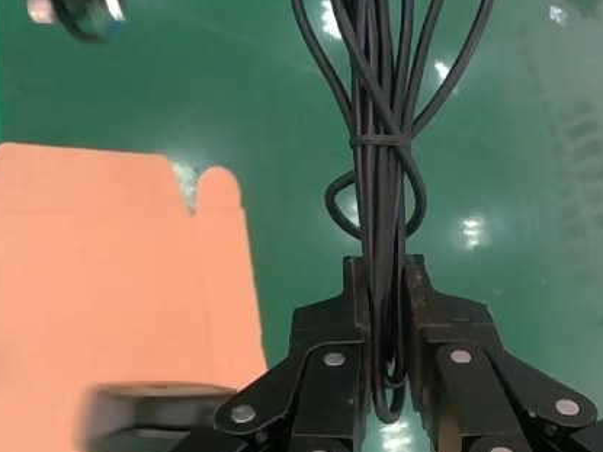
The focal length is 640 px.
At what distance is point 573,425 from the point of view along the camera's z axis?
0.09 metres

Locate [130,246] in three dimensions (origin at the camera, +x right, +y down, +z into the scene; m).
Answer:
(-0.124, 0.016, 0.472)

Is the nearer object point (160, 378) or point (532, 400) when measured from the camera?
point (532, 400)

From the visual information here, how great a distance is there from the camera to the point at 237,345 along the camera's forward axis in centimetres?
51.0

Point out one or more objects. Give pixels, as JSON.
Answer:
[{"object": "mouse", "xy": [153, 425]}]

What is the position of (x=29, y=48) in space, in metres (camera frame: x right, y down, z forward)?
(-0.223, -0.145, 0.548)

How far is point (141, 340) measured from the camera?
0.46m

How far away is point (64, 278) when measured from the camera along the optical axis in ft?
1.43

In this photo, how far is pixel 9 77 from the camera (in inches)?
20.64

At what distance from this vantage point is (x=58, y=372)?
1.374ft

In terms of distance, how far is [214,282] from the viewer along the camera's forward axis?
0.51m

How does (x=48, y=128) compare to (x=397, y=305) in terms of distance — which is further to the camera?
(x=48, y=128)

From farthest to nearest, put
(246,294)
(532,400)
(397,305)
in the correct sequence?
(246,294)
(397,305)
(532,400)

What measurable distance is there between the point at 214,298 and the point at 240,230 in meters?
0.07

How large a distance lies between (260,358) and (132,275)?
0.417ft

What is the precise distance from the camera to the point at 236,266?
528 millimetres

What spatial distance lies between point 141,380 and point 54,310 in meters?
0.08

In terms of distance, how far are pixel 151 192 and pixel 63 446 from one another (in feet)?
0.63
